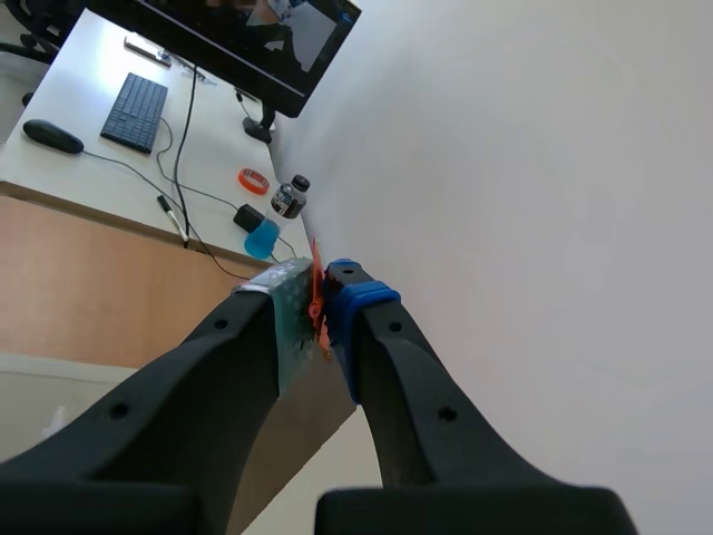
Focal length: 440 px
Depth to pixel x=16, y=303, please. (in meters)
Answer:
about 0.623 m
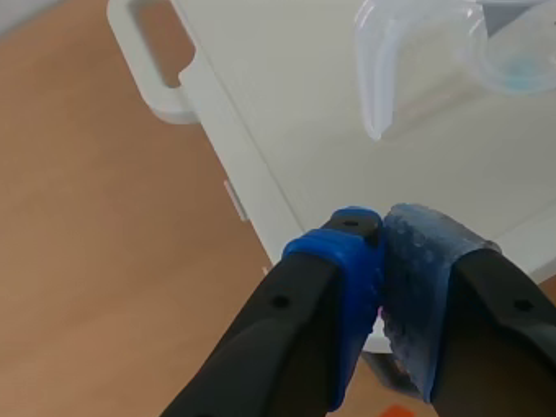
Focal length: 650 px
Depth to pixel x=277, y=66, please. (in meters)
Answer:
about 0.385 m
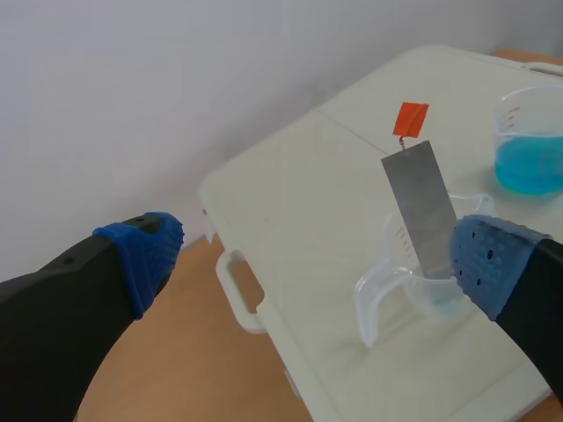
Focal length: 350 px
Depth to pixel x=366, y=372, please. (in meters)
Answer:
about 0.315 m
